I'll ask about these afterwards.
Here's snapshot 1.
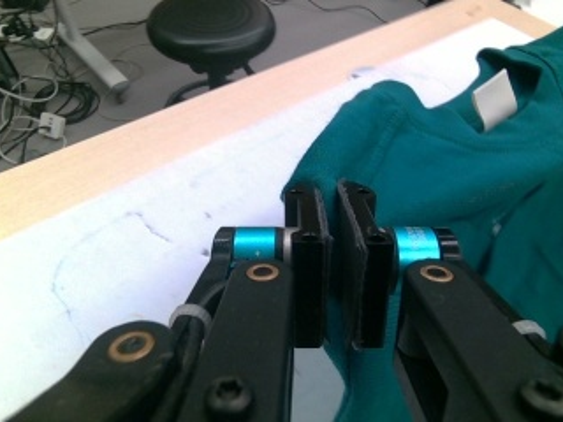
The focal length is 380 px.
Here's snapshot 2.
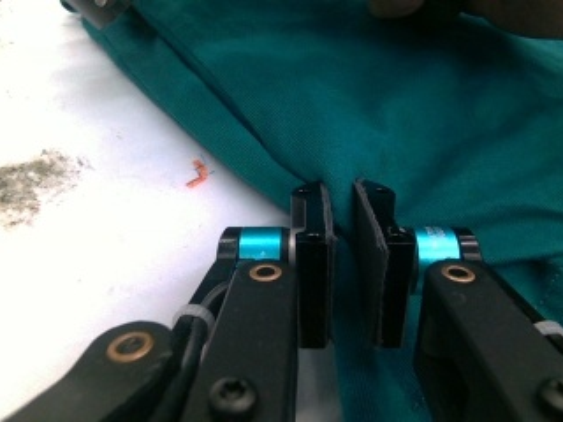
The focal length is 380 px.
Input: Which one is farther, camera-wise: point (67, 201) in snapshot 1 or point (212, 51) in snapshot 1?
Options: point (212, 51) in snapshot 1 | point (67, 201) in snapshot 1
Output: point (212, 51) in snapshot 1
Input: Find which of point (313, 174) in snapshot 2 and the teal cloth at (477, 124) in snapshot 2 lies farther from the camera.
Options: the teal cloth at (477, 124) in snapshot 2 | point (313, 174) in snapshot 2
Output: the teal cloth at (477, 124) in snapshot 2
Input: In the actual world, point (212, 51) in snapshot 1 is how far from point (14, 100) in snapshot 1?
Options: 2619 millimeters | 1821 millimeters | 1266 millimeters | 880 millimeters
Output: 880 millimeters
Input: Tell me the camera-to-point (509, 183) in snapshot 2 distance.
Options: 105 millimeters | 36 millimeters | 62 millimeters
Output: 105 millimeters
